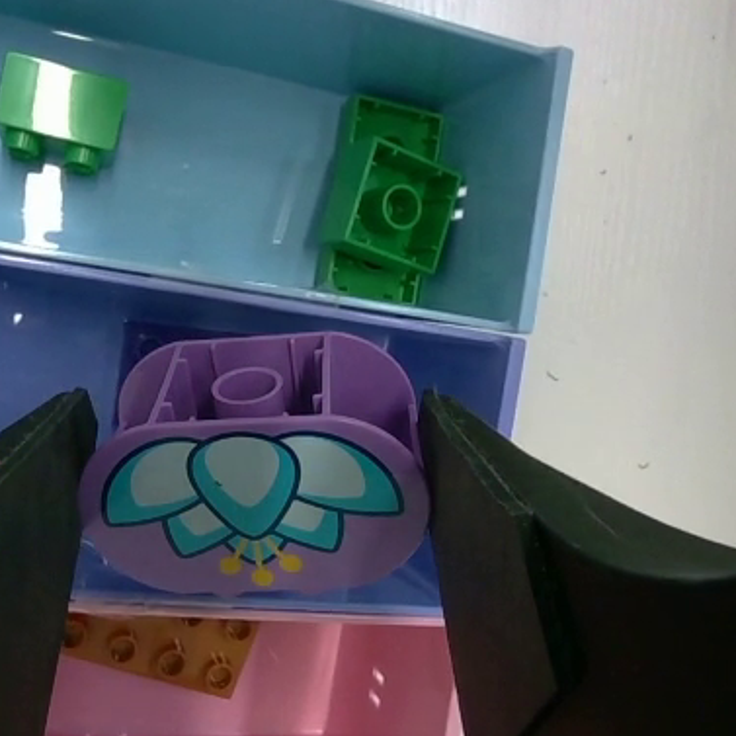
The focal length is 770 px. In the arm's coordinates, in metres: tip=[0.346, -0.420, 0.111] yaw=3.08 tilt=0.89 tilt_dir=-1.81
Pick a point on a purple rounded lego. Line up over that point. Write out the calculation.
Purple rounded lego: at (254, 502)
Where the gripper would land: (256, 412)
Error right in the picture ≈ -0.003 m
Error up in the picture ≈ -0.013 m
Picture right, in the arm's axes = (cos(yaw), sin(yaw)) = (cos(3.08), sin(3.08)) = (-0.998, 0.062)
Picture up, in the arm's axes = (-sin(yaw), cos(yaw)) = (-0.062, -0.998)
Move = error right * picture right + error up * picture up = -0.003 * (-0.998, 0.062) + (-0.013) * (-0.062, -0.998) = (0.004, 0.013) m
Target = tip + move = (0.346, -0.420) + (0.004, 0.013) = (0.350, -0.407) m
Length of the move = sqrt(0.004^2 + 0.013^2) = 0.014 m
Lined up already (within 0.02 m)? 0.014 < 0.02, so yes
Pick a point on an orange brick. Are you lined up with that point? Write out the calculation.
Orange brick: at (157, 649)
Where the gripper would land: (256, 412)
Error right in the picture ≈ -0.015 m
Error up in the picture ≈ -0.084 m
Picture right, in the arm's axes = (cos(yaw), sin(yaw)) = (cos(3.08), sin(3.08)) = (-0.998, 0.062)
Picture up, in the arm's axes = (-sin(yaw), cos(yaw)) = (-0.062, -0.998)
Move = error right * picture right + error up * picture up = -0.015 * (-0.998, 0.062) + (-0.084) * (-0.062, -0.998) = (0.020, 0.083) m
Target = tip + move = (0.346, -0.420) + (0.020, 0.083) = (0.366, -0.337) m
Length of the move = sqrt(0.020^2 + 0.083^2) = 0.085 m
Lined up (within 0.02 m)? 0.085 >= 0.02, so no
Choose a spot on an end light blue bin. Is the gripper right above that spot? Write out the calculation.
End light blue bin: at (207, 43)
Where the gripper would land: (256, 412)
Error right in the picture ≈ 0.000 m
Error up in the picture ≈ 0.098 m
Picture right, in the arm's axes = (cos(yaw), sin(yaw)) = (cos(3.08), sin(3.08)) = (-0.998, 0.062)
Picture up, in the arm's axes = (-sin(yaw), cos(yaw)) = (-0.062, -0.998)
Move = error right * picture right + error up * picture up = 0.000 * (-0.998, 0.062) + 0.098 * (-0.062, -0.998) = (-0.006, -0.098) m
Target = tip + move = (0.346, -0.420) + (-0.006, -0.098) = (0.340, -0.518) m
Length of the move = sqrt((-0.006)^2 + (-0.098)^2) = 0.098 m
Lined up (within 0.02 m)? 0.098 >= 0.02, so no
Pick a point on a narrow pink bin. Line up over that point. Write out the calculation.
Narrow pink bin: at (323, 729)
Where the gripper would land: (256, 412)
Error right in the picture ≈ 0.041 m
Error up in the picture ≈ -0.122 m
Picture right, in the arm's axes = (cos(yaw), sin(yaw)) = (cos(3.08), sin(3.08)) = (-0.998, 0.062)
Picture up, in the arm's axes = (-sin(yaw), cos(yaw)) = (-0.062, -0.998)
Move = error right * picture right + error up * picture up = 0.041 * (-0.998, 0.062) + (-0.122) * (-0.062, -0.998) = (-0.033, 0.124) m
Target = tip + move = (0.346, -0.420) + (-0.033, 0.124) = (0.313, -0.296) m
Length of the move = sqrt((-0.033)^2 + 0.124^2) = 0.128 m
Lined up already (within 0.02 m)? 0.128 >= 0.02, so no
